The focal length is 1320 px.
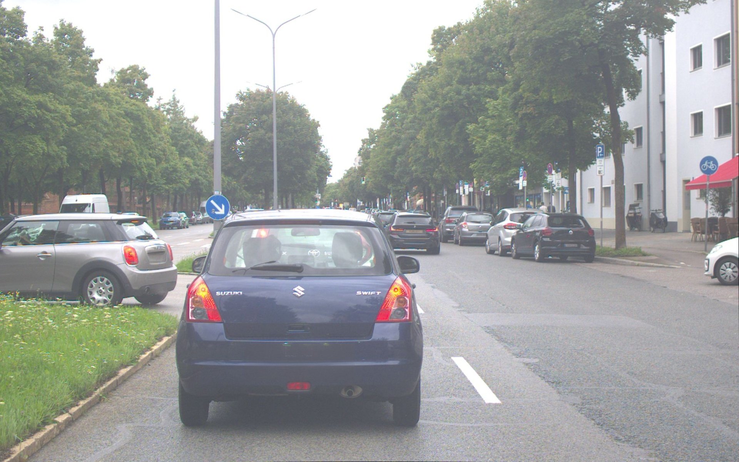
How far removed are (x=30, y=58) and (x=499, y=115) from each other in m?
22.3

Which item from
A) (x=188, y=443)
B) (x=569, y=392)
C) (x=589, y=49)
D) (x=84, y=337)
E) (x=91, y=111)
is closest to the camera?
(x=188, y=443)

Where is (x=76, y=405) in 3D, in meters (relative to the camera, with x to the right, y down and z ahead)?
(-2.02, 1.23, 9.15)

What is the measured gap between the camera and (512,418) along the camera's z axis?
381 inches

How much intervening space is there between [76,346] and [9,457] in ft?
13.1

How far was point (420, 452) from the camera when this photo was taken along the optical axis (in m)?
8.36

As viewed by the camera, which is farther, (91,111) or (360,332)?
(91,111)

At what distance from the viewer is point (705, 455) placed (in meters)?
8.38

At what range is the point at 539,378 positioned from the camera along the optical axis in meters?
12.0

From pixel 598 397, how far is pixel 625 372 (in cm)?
183

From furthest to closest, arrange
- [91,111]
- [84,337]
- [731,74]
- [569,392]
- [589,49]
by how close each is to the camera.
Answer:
[91,111] > [731,74] > [589,49] > [84,337] > [569,392]

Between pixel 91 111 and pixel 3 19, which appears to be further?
pixel 91 111

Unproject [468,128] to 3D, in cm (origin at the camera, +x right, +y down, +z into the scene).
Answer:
(494, -475, 6433)

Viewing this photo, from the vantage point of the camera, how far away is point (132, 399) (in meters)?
10.5

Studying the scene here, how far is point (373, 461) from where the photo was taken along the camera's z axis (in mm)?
8134

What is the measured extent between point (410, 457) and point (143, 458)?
164cm

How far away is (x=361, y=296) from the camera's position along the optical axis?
28.5 ft

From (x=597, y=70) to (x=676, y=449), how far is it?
3043 centimetres

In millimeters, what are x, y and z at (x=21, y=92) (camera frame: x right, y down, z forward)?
(-15785, -6078, 60299)

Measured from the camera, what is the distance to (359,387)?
860cm

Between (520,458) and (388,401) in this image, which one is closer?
(520,458)

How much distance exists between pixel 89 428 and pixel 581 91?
33618 millimetres

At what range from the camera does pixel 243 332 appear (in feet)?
28.4
